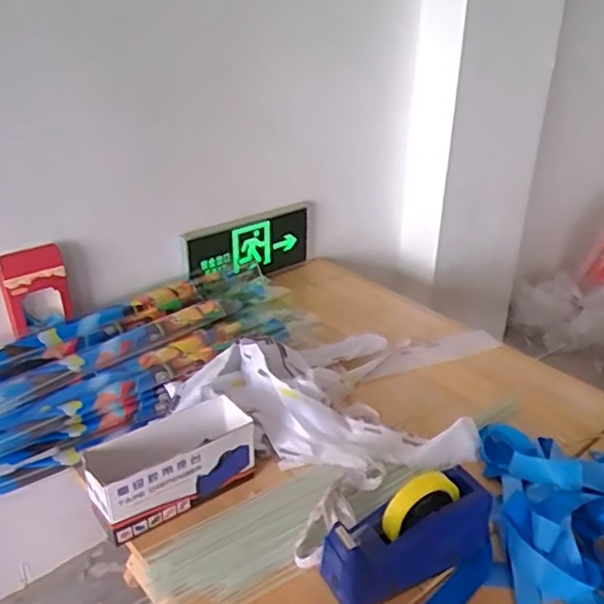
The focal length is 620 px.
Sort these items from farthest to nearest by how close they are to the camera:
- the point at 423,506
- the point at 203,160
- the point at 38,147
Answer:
the point at 203,160, the point at 38,147, the point at 423,506

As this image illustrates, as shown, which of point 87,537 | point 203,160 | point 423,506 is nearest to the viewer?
point 423,506

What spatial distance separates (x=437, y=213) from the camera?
158.4cm

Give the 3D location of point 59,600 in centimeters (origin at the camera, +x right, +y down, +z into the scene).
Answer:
(-49.2, 60.7, 126.0)

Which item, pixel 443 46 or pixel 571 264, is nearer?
pixel 443 46

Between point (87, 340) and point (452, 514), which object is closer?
point (452, 514)

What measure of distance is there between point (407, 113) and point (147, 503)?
1.084 metres

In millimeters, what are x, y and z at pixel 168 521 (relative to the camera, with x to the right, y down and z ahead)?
(-173, 284, 803)

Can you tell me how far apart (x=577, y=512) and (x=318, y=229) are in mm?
903

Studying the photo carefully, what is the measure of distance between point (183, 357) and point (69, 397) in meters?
0.187

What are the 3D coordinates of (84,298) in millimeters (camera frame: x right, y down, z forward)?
(-426, -8, 1216)

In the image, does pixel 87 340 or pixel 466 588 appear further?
pixel 87 340

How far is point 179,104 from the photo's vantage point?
94.7 centimetres

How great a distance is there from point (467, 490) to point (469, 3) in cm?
105.9

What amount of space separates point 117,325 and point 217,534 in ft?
1.436

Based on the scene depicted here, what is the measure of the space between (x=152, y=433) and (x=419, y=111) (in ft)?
3.292

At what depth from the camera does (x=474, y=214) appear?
1.626 m

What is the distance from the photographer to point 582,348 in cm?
200.6

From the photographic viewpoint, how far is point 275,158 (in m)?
1.301

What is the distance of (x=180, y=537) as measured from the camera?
0.790 meters

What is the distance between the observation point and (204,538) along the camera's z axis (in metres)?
0.783

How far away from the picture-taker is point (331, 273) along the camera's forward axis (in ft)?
4.515

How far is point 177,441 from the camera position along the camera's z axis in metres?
0.843
